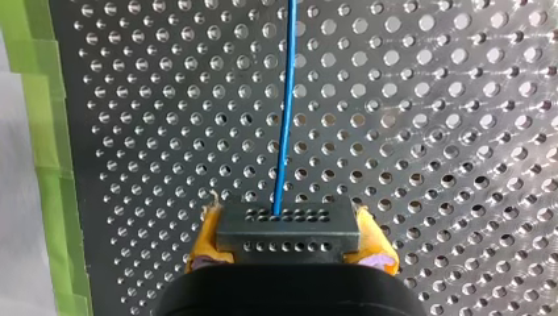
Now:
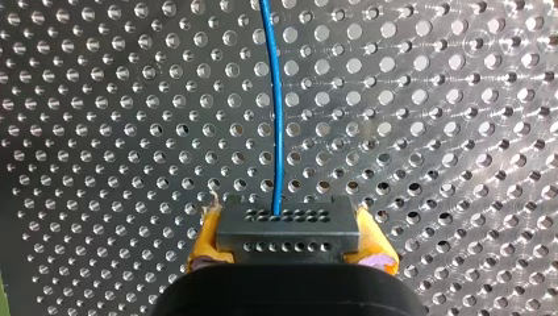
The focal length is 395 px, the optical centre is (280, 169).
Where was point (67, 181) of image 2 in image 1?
[133, 167]
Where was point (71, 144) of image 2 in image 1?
[138, 131]
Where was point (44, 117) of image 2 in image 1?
[112, 105]
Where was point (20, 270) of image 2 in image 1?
[82, 252]
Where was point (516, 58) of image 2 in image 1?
out of view
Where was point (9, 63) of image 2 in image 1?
[82, 53]
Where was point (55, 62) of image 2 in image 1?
[126, 52]
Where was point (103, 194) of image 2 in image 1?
[167, 180]
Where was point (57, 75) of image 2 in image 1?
[127, 65]
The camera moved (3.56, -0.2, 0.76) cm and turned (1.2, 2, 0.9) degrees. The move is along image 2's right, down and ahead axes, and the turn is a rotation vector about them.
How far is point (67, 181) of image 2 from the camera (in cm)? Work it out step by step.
Match in image 1: (133, 167)
Lens distortion: small
Corrected for the turn = (133, 167) rotated by (-1.2, -2, -0.9) degrees = (117, 178)
Parallax in x = 117 - 67 = 50 px
Pixels from centre = 117 - 280 = -163 px
Depth = (focal length · move right - pixels from centre · move ahead) / parallax = (395 · 3.56 - (-163) · 0.76) / 50 = (1406.2 - (-123.88)) / 50 = 1530.08 / 50 = 30.6 cm
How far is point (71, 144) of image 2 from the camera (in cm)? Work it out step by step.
Match in image 1: (138, 131)
Lens distortion: small
Corrected for the turn = (138, 131) rotated by (-1.2, -2, -0.9) degrees = (122, 141)
Parallax in x = 122 - 71 = 51 px
Pixels from centre = 122 - 280 = -158 px
Depth = (focal length · move right - pixels from centre · move ahead) / parallax = (395 · 3.56 - (-158) · 0.76) / 51 = (1406.2 - (-120.08)) / 51 = 1526.28 / 51 = 29.9 cm
